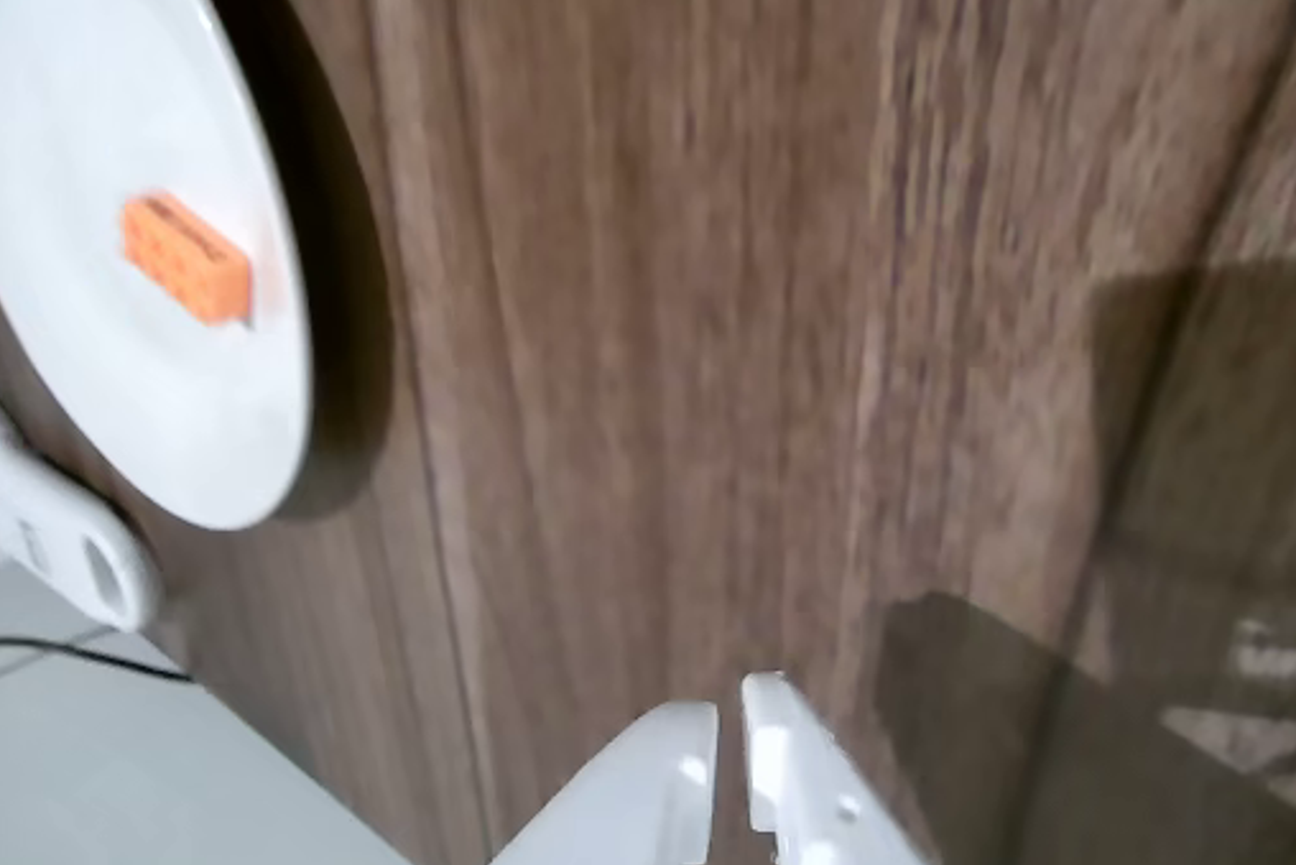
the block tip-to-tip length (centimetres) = 4.2
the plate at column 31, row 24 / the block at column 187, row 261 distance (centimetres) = 9.4
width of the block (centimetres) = 2.0
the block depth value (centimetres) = 22.1
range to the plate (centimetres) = 24.7
